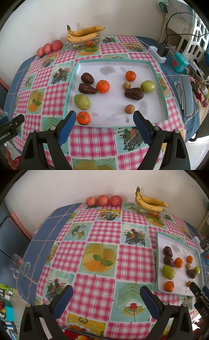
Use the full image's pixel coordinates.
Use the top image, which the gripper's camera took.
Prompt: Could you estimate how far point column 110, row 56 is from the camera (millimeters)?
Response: about 331 mm

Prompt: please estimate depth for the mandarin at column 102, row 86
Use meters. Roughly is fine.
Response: about 0.22 m

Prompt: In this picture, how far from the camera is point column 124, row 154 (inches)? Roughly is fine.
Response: about 6 in

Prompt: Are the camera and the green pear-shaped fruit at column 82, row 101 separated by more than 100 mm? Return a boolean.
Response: true

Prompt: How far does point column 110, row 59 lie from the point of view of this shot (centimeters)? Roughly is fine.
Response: about 29 cm

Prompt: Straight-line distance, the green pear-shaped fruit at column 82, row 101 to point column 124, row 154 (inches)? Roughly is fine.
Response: about 7 in

